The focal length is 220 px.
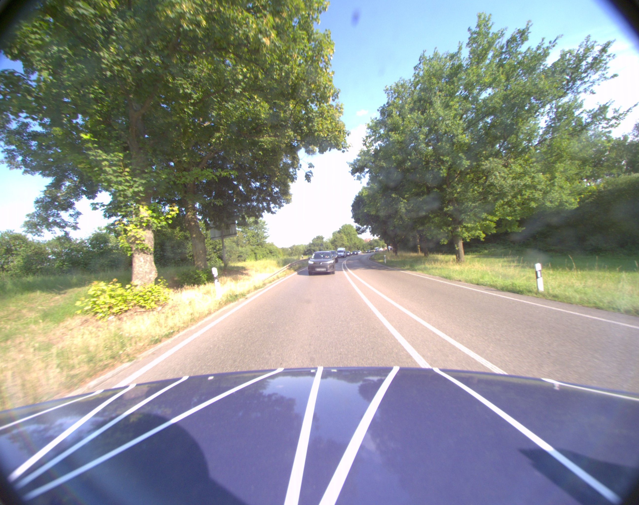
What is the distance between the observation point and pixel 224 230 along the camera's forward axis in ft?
52.3

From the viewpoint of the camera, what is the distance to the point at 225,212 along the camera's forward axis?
1501 centimetres

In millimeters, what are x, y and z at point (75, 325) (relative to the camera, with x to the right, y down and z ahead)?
(-6108, 1755, 5580)

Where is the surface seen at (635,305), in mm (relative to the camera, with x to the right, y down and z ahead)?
(7722, 1234, 5500)

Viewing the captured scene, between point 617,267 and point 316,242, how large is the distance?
65431mm

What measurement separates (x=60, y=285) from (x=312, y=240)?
71.3 metres

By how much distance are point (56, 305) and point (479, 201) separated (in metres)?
22.3

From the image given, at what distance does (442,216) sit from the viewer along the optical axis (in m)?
17.7

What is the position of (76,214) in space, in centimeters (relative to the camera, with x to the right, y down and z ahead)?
(-913, -151, 837)

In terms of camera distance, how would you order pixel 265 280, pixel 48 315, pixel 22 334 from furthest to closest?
pixel 265 280 → pixel 48 315 → pixel 22 334

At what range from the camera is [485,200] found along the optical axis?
53.7ft

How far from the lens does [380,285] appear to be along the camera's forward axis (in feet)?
34.3

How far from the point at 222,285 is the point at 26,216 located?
7.65 meters

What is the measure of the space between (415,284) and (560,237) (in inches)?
1194

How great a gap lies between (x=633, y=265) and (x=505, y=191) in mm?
13575

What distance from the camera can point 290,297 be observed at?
28.7 feet

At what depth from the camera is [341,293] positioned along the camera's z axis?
8950 mm

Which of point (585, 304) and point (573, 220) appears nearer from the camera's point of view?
point (585, 304)

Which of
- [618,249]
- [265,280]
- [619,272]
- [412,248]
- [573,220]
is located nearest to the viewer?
[265,280]

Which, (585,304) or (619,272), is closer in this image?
(585,304)

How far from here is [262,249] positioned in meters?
38.1

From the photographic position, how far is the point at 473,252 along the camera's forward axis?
38547 millimetres
